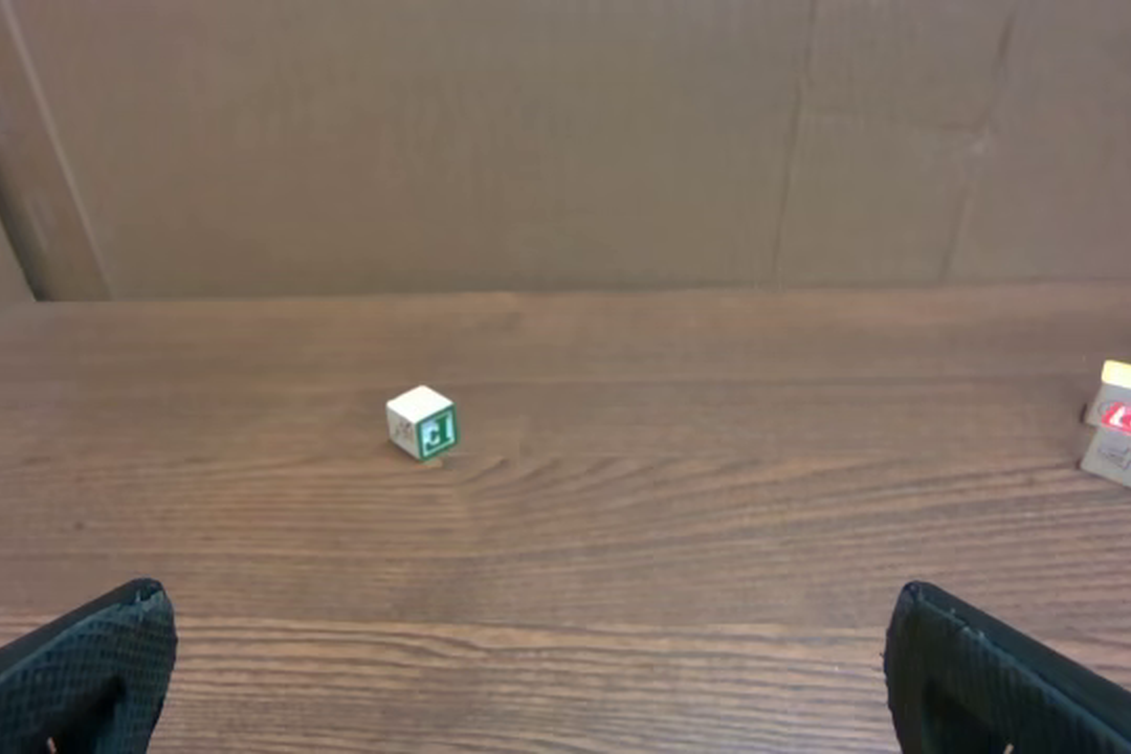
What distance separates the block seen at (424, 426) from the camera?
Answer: approx. 0.392 meters
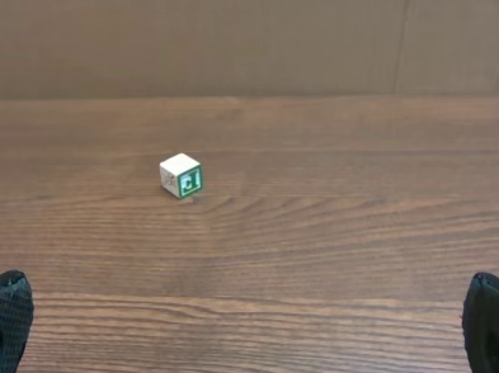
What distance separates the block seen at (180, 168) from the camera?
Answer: approx. 0.396 meters
